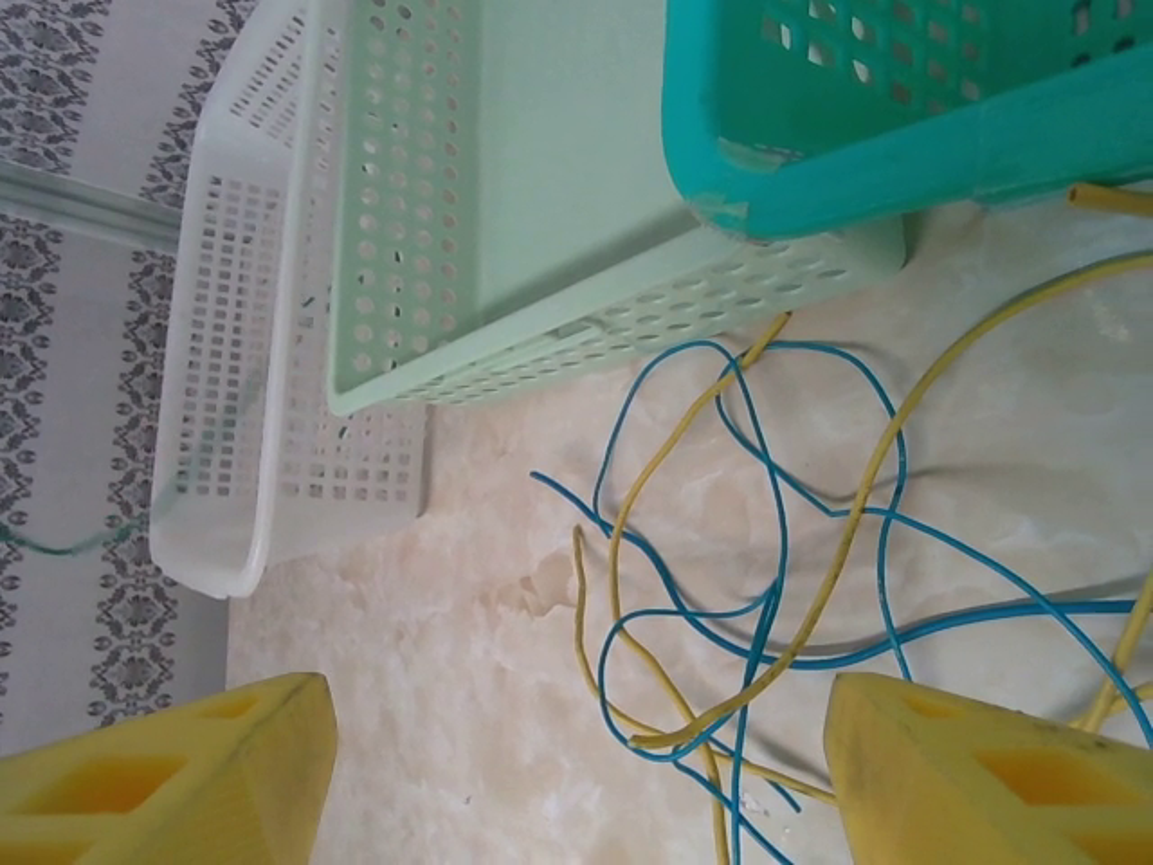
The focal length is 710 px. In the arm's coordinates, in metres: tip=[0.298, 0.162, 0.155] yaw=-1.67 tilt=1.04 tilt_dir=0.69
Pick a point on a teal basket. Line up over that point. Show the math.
Teal basket: pixel (818, 116)
Spot straight below the gripper: (1004, 644)
Gap right in the image ≈ 0.003 m
Gap up in the image ≈ 0.118 m
Image right, in the arm's axes = (cos(yaw), sin(yaw)) = (cos(-1.67), sin(-1.67)) = (-0.099, -0.995)
Image up, in the arm's axes = (-sin(yaw), cos(yaw)) = (0.995, -0.099)
Move = gap right × image right + gap up × image up = 0.003 × (-0.099, -0.995) + 0.118 × (0.995, -0.099) = (0.117, -0.015) m
Goal = tip + move = (0.298, 0.162) + (0.117, -0.015) = (0.415, 0.147) m
Distance to move = √(0.117² + (-0.015)²) = 0.118 m
Lined up to begin with (within 0.02 m)? 0.118 ≥ 0.02, so no
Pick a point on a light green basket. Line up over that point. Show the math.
Light green basket: pixel (671, 283)
Spot straight below the gripper: (1004, 644)
Gap right in the image ≈ -0.038 m
Gap up in the image ≈ 0.091 m
Image right, in the arm's axes = (cos(yaw), sin(yaw)) = (cos(-1.67), sin(-1.67)) = (-0.099, -0.995)
Image up, in the arm's axes = (-sin(yaw), cos(yaw)) = (0.995, -0.099)
Move = gap right × image right + gap up × image up = -0.038 × (-0.099, -0.995) + 0.091 × (0.995, -0.099) = (0.094, 0.029) m
Goal = tip + move = (0.298, 0.162) + (0.094, 0.029) = (0.392, 0.191) m
Distance to move = √(0.094² + 0.029²) = 0.098 m
Lined up to begin with (within 0.02 m)? 0.098 ≥ 0.02, so no
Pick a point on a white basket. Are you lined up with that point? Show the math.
White basket: pixel (278, 478)
Spot straight below the gripper: (1004, 644)
Gap right in the image ≈ -0.267 m
Gap up in the image ≈ 0.065 m
Image right, in the arm's axes = (cos(yaw), sin(yaw)) = (cos(-1.67), sin(-1.67)) = (-0.099, -0.995)
Image up, in the arm's axes = (-sin(yaw), cos(yaw)) = (0.995, -0.099)
Move = gap right × image right + gap up × image up = -0.267 × (-0.099, -0.995) + 0.065 × (0.995, -0.099) = (0.091, 0.259) m
Goal = tip + move = (0.298, 0.162) + (0.091, 0.259) = (0.389, 0.421) m
Distance to move = √(0.091² + 0.259²) = 0.275 m
Lined up (within 0.02 m)? 0.275 ≥ 0.02, so no
